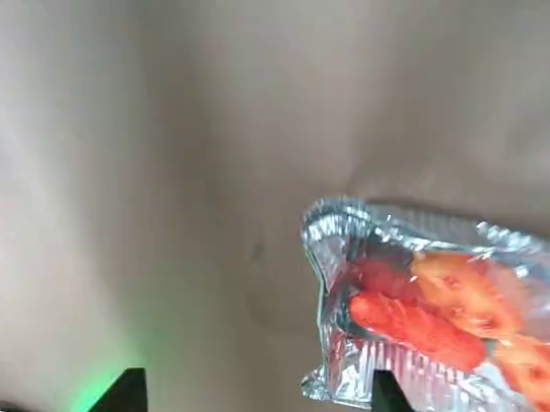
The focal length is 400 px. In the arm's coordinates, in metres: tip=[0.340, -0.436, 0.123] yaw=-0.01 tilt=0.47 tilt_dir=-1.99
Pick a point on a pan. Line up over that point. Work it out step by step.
Pan: pixel (443, 304)
Going straight down, the gripper lands at: (311, 225)
Error right in the picture: about 0.087 m
Error up in the picture: about -0.034 m
Picture right, in the arm's axes = (cos(yaw), sin(yaw)) = (cos(-0.01), sin(-0.01)) = (1.000, -0.010)
Picture up, in the arm's axes = (-sin(yaw), cos(yaw)) = (0.010, 1.000)
Move = error right * picture right + error up * picture up = 0.087 * (1.000, -0.010) + (-0.034) * (0.010, 1.000) = (0.087, -0.035) m
Goal = tip + move = (0.340, -0.436) + (0.087, -0.035) = (0.427, -0.471) m
Distance to move = sqrt(0.087^2 + (-0.035)^2) = 0.094 m
Lined up before moving (within 0.02 m)? 0.094 >= 0.02, so no
